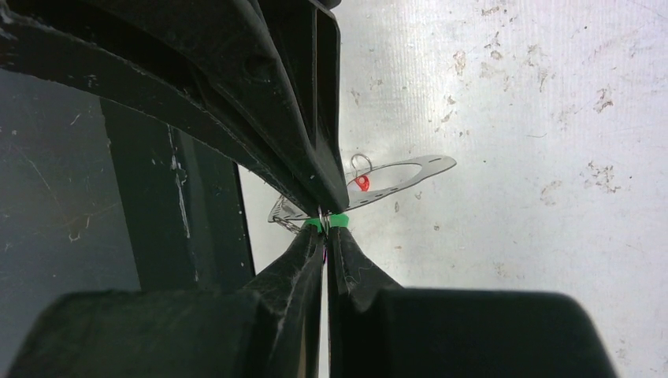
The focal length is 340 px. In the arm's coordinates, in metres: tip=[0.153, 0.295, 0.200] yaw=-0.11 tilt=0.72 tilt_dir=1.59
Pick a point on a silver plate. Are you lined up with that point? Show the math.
Silver plate: at (435, 164)
Going straight down, the gripper lands at: (350, 175)
Gap right in the picture ≈ 0.082 m
Gap up in the picture ≈ 0.012 m
Picture right, in the arm's axes = (cos(yaw), sin(yaw)) = (cos(-0.11), sin(-0.11)) = (0.994, -0.110)
Picture up, in the arm's axes = (-sin(yaw), cos(yaw)) = (0.110, 0.994)
Move = gap right × picture right + gap up × picture up = 0.082 × (0.994, -0.110) + 0.012 × (0.110, 0.994) = (0.083, 0.003) m
Target = tip + move = (0.153, 0.295) + (0.083, 0.003) = (0.236, 0.298) m
Distance to move = √(0.083² + 0.003²) = 0.083 m
Lined up (within 0.02 m)? 0.083 ≥ 0.02, so no
